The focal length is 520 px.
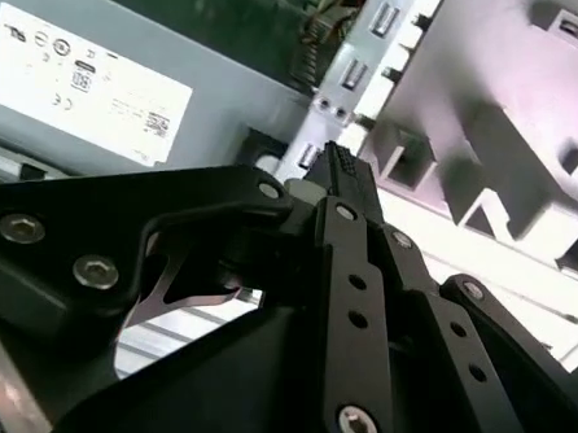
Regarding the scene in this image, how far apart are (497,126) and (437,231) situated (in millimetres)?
114

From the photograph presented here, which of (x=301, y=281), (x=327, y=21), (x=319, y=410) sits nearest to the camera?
(x=319, y=410)

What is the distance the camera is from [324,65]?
0.249 meters

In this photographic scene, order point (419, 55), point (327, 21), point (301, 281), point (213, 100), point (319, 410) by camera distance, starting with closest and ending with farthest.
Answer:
1. point (319, 410)
2. point (301, 281)
3. point (213, 100)
4. point (327, 21)
5. point (419, 55)

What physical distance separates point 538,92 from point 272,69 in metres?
0.227

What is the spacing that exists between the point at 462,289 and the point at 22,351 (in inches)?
3.58

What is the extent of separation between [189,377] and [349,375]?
0.022 meters

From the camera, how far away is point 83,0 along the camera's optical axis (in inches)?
7.61

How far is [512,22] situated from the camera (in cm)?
32.6

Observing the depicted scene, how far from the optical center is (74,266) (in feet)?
0.249

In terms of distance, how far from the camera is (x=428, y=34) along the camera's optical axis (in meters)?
0.336

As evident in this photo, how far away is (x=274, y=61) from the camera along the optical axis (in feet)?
0.732

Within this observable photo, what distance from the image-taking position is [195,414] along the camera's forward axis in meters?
0.065

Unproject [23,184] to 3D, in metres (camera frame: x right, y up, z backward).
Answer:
(-0.044, 0.005, -0.085)

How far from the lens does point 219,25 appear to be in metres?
0.230

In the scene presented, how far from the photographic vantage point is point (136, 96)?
0.212 meters

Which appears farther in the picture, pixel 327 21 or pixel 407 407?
pixel 327 21

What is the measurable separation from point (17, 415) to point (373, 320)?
55 millimetres

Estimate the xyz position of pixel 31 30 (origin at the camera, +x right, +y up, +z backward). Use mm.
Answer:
(-100, 73, -200)

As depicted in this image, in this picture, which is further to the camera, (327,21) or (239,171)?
(327,21)

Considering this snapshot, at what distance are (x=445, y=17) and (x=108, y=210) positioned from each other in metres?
0.303

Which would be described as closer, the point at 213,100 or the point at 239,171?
the point at 239,171

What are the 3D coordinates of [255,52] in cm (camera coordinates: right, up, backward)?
(-1.4, 7.1, -22.2)
